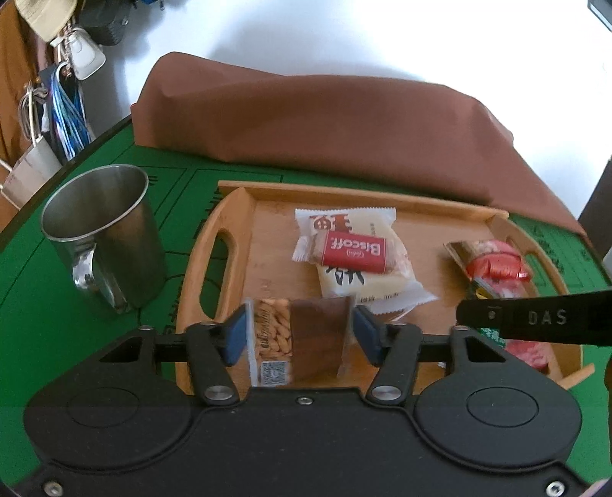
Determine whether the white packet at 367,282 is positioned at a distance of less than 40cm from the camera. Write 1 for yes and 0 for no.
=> 1
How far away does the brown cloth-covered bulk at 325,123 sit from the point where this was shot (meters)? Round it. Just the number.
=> 0.37
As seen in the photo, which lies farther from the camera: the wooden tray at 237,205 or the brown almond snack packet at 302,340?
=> wooden tray
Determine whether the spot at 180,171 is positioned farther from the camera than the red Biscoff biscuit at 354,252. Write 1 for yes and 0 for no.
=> 1
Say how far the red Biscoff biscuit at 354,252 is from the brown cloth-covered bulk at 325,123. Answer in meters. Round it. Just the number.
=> 0.24
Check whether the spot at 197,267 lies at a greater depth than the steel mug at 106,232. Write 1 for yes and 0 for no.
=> 1
